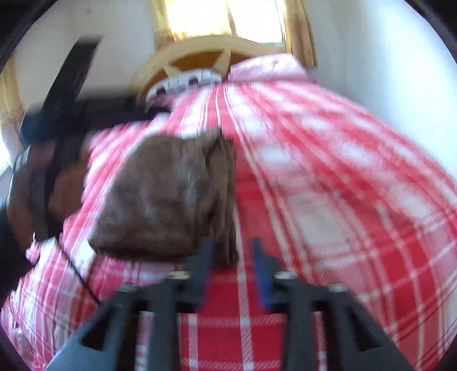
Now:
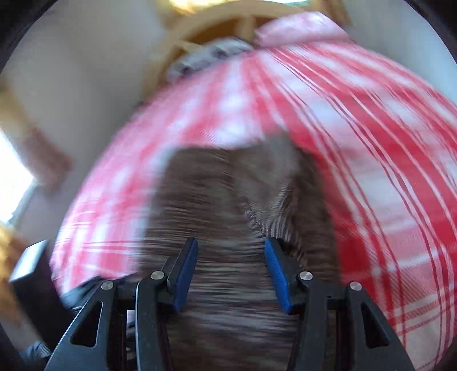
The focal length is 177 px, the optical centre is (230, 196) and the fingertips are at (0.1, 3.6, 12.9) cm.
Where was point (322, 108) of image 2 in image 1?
[252, 124]
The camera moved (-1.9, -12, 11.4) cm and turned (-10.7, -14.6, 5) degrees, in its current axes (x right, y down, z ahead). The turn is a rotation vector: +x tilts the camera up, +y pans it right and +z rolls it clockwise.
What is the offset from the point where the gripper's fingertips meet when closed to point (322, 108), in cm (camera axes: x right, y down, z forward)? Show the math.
Match in image 1: (252, 124)
Lens distortion: too large to triangulate
Estimated depth ≈ 24.1 cm
Right of the camera ≈ 15.6 cm
Down from the camera ≈ -14.9 cm
From the fingertips = (right, down, depth) - fingertips = (15.6, -14.9, 24.1) - (0.1, 3.6, 12.9) = (15.5, -18.5, 11.2) cm
Between the fingers? no
